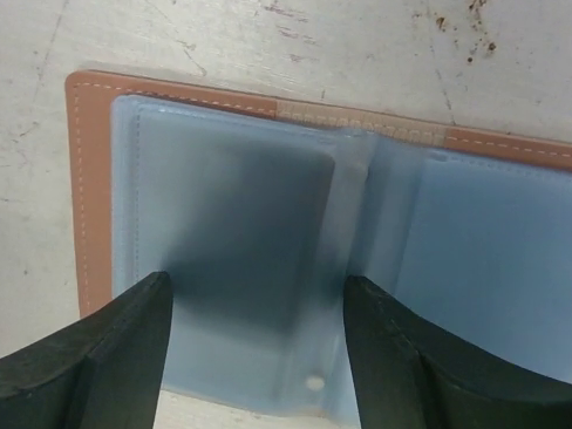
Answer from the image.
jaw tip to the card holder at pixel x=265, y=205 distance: 1.0 in
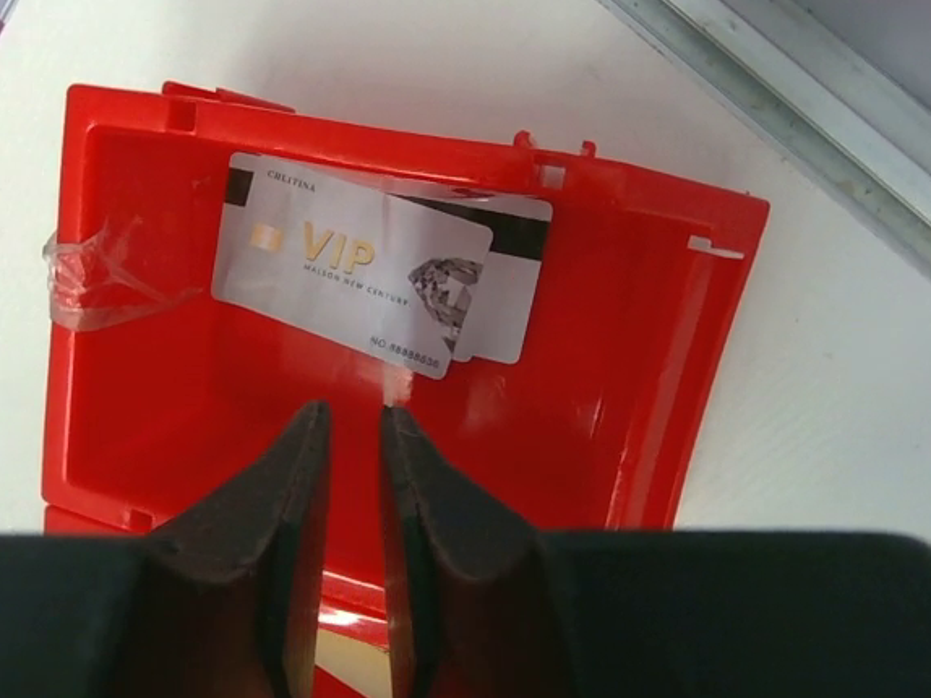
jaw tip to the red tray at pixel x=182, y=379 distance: 4.6 in
